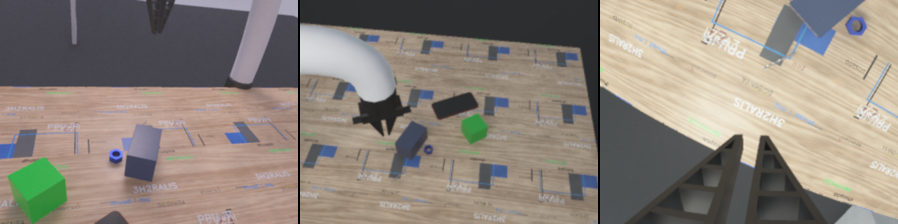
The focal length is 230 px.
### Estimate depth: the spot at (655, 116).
39.7 centimetres

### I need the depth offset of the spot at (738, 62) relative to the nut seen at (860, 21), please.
6.4 centimetres

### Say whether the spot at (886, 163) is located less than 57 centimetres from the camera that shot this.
yes

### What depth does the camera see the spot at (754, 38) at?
31.8 centimetres

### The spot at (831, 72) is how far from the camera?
31.7 centimetres

